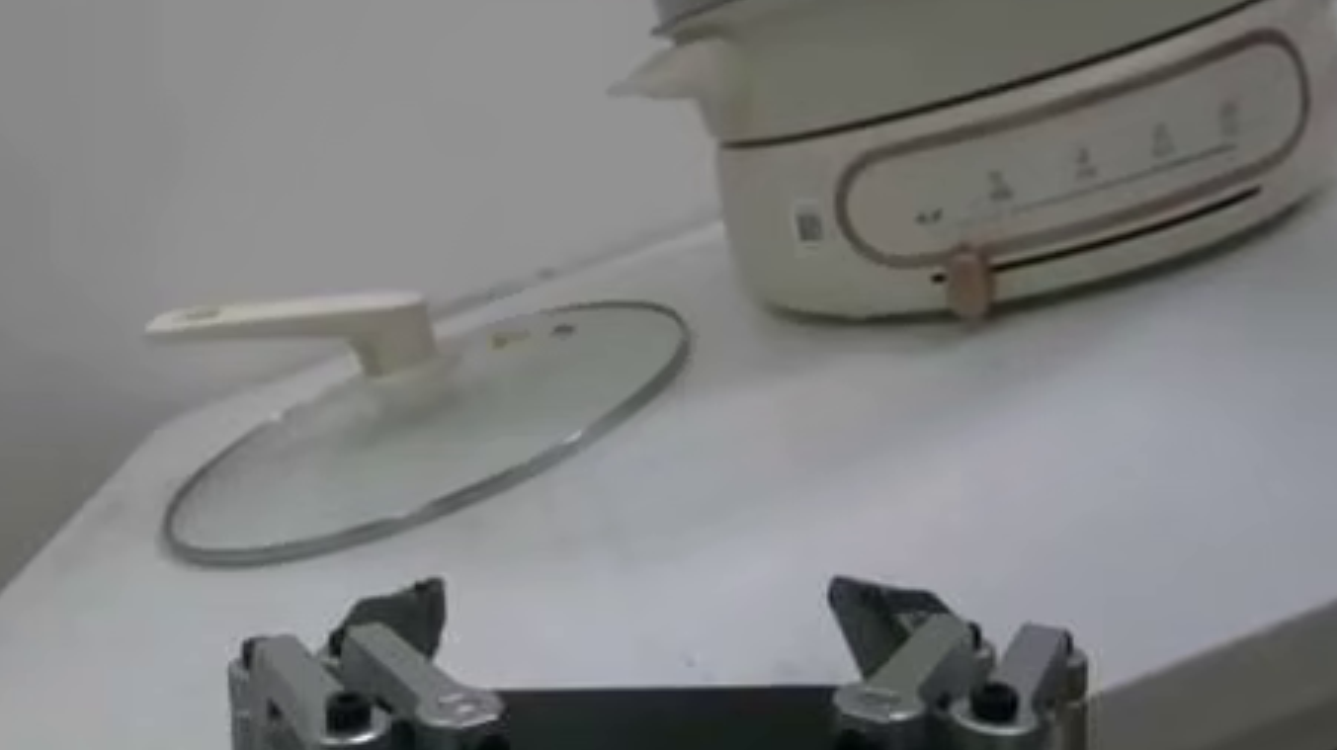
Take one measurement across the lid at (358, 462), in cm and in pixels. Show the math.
Real span ≈ 27.0 cm
Endpoints: (171, 539), (687, 329)
Apparent span = √((687 − 171)² + (539 − 329)²) = 557 px
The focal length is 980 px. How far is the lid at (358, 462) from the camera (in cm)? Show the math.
Distance = focal length × real span / apparent span = 980 × 27.0 / 557 = 47.5 cm
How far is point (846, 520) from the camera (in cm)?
28.9
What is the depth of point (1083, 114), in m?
0.34
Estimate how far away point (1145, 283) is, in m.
0.37
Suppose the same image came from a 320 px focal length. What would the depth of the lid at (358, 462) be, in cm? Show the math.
Distance = focal length × real span / apparent span = 320 × 27.0 / 557 = 15.5 cm
